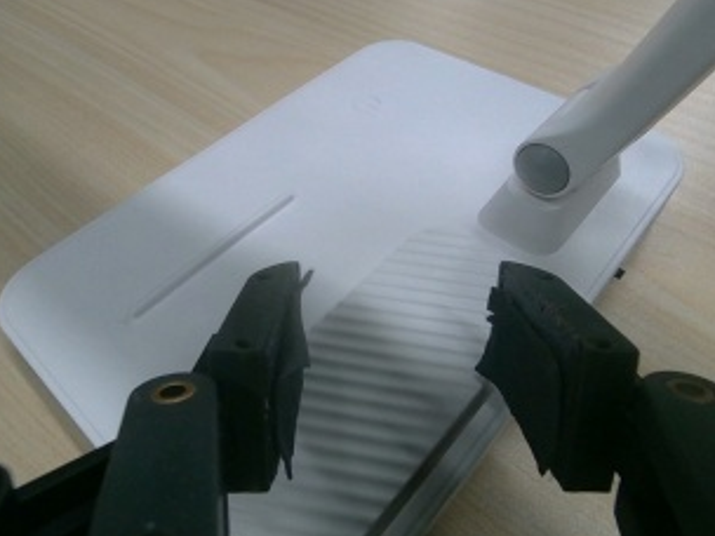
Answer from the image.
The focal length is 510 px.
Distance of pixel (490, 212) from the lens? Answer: Somewhere near 0.134 meters.
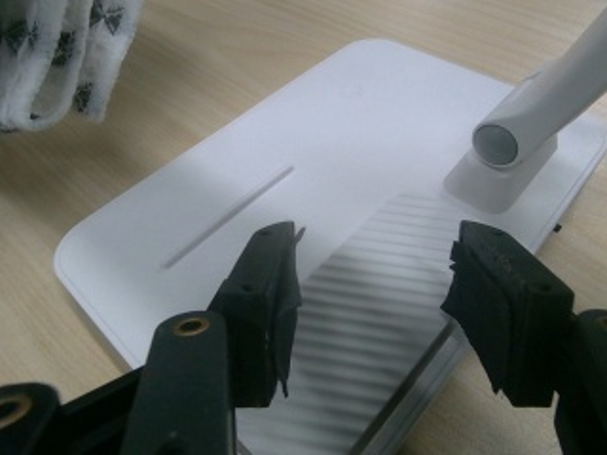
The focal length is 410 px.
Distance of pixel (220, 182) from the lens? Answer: Somewhere near 0.149 meters.
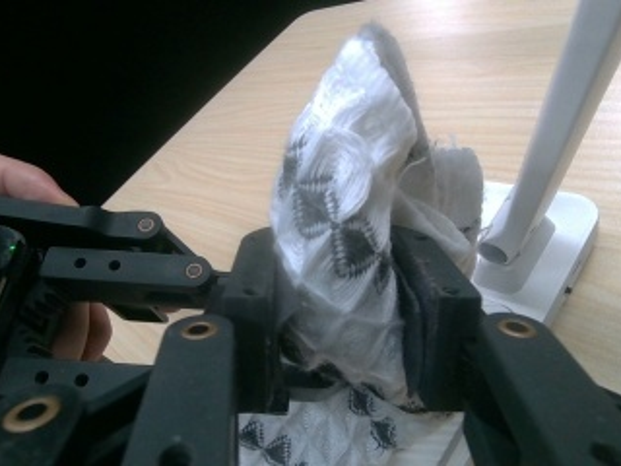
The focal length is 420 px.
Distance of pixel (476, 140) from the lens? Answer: Somewhere near 0.296 meters.
